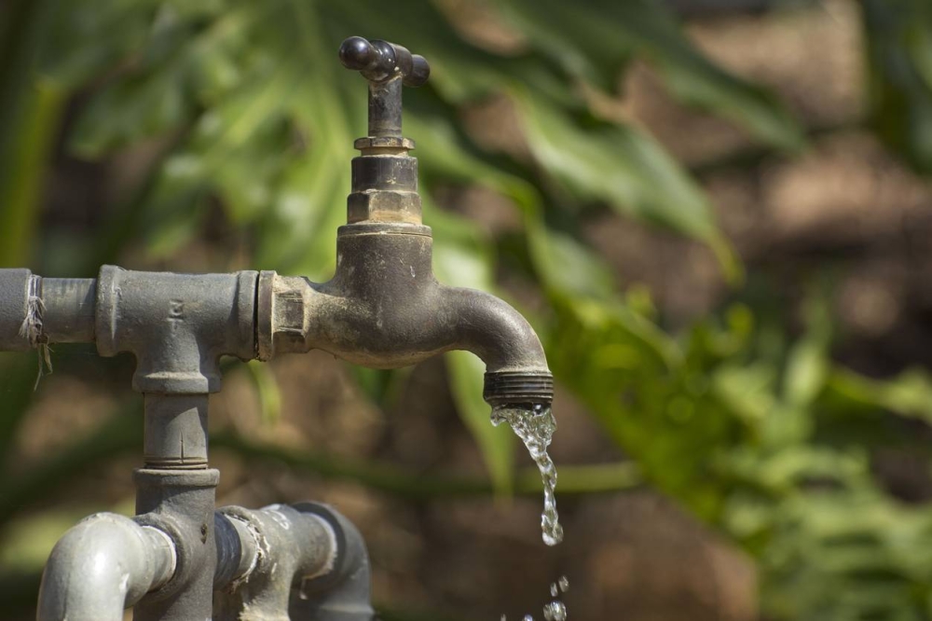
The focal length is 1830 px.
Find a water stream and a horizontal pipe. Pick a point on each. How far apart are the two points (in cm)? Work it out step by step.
Water stream: pixel (537, 446), depth ≈ 72.9 cm
Horizontal pipe: pixel (68, 310), depth ≈ 65.9 cm
Gap in the image plane ≈ 18.0 cm
Depth gap = 72.9 - 65.9 = 7.0 cm
Distance = √(gap in the image plane² + depth gap²) = √(18.0² + 7.0²) = 19.3 cm
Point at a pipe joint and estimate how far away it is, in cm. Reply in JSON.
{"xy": [175, 325], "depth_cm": 66.2}
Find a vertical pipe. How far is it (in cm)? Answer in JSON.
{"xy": [175, 431], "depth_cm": 66.4}
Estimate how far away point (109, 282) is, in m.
0.660
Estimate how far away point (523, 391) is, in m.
0.674
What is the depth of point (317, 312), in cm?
67.9
